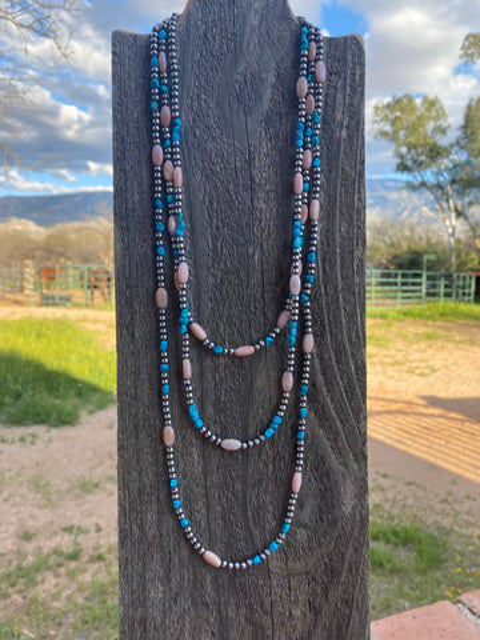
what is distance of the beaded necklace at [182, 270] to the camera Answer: Around 44.2 cm.
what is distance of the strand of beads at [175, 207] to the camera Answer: Around 44.4 cm.
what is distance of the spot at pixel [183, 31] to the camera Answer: Around 44.7 cm.
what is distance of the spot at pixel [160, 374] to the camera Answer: Around 45.2 cm.
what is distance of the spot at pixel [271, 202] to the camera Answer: Around 45.4 cm.
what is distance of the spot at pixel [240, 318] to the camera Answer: Around 45.6 cm.
